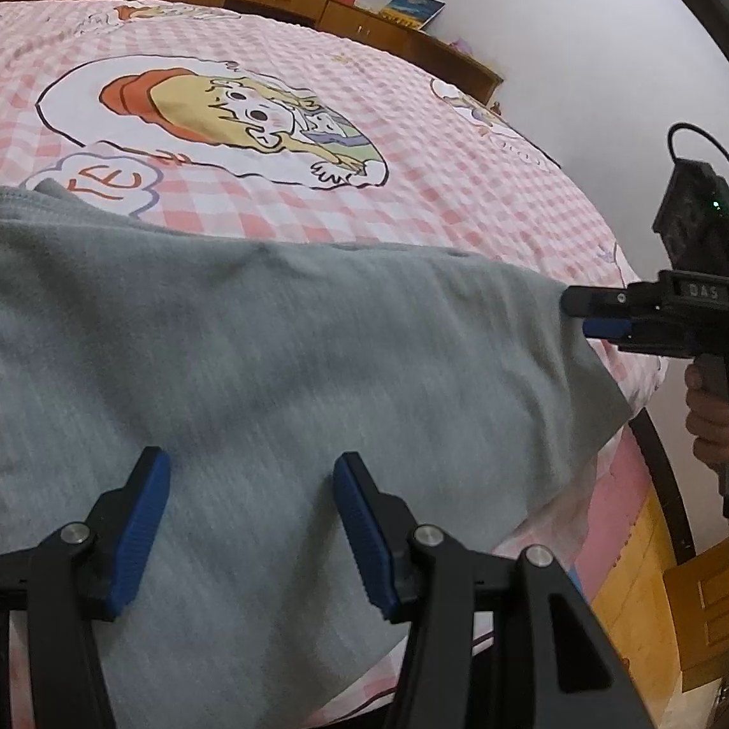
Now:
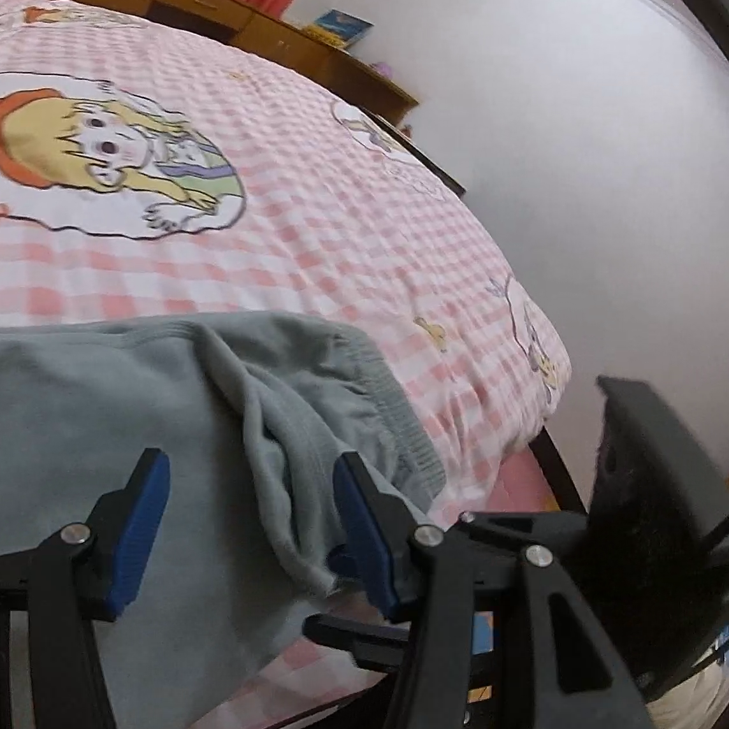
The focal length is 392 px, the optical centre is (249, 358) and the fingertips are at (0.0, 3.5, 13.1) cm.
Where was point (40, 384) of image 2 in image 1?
[287, 278]
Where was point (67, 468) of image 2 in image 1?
[318, 354]
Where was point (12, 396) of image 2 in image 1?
[260, 289]
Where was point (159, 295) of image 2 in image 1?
[349, 230]
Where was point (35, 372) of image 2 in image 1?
[282, 268]
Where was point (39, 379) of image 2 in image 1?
[286, 274]
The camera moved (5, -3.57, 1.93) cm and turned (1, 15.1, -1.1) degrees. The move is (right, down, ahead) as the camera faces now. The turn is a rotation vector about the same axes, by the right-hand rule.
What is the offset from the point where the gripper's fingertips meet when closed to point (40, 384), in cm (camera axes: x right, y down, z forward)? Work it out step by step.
Same point in image 1: (287, 278)
Lens distortion: too large to triangulate
Estimated depth ≈ 12.3 cm
Right of the camera ≈ -7.3 cm
Down from the camera ≈ 0.9 cm
From the fingertips = (right, down, depth) - fingertips = (-7.3, 0.9, 12.3) - (0.0, 3.5, 13.1) = (-7.3, -2.6, -0.8) cm
Would the fingertips close on that exact spot? no
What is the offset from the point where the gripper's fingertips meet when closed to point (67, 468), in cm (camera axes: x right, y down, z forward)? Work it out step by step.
Same point in image 1: (318, 354)
Lens distortion: too large to triangulate
Estimated depth ≈ 12.1 cm
Right of the camera ≈ -6.3 cm
Down from the camera ≈ 3.8 cm
From the fingertips = (right, down, depth) - fingertips = (-6.3, 3.8, 12.1) - (0.0, 3.5, 13.1) = (-6.3, 0.3, -1.0) cm
Would the fingertips close on that exact spot? no
